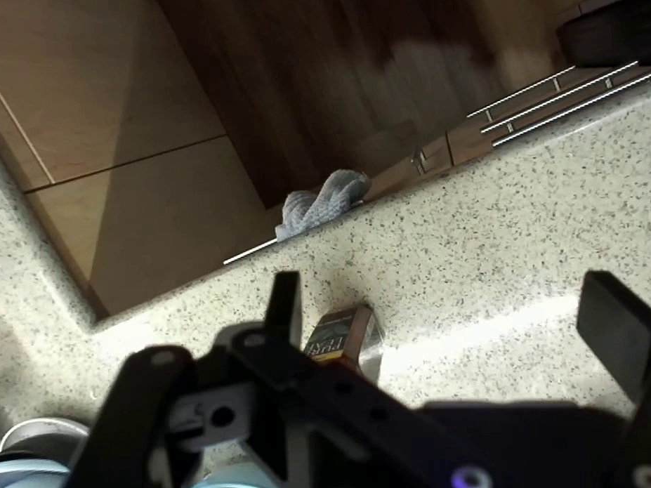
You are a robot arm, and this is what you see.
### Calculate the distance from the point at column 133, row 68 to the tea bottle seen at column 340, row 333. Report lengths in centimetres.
78.5 cm

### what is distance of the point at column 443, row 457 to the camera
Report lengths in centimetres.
7.3 cm

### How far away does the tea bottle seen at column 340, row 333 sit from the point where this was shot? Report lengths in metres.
0.500 m

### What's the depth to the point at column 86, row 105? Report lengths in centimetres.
84.8 cm

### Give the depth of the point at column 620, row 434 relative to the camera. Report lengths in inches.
3.4 in

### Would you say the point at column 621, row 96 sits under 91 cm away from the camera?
Yes

